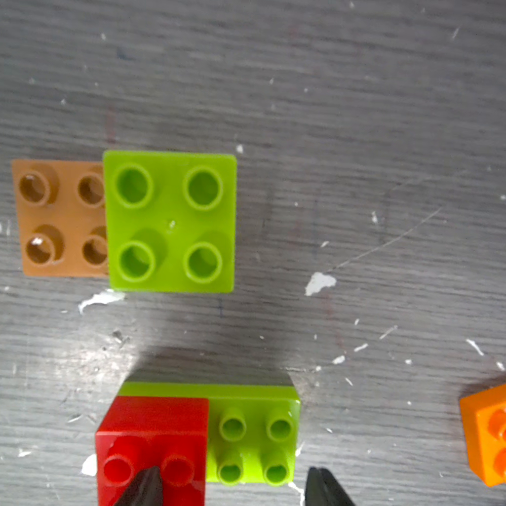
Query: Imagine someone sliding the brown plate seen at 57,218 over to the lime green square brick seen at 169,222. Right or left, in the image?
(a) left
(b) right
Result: (b)
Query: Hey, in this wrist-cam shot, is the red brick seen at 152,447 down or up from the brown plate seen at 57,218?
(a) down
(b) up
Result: (a)
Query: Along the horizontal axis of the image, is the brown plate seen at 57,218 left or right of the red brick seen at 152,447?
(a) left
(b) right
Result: (a)
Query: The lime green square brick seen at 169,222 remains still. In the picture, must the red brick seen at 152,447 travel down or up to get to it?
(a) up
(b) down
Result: (a)
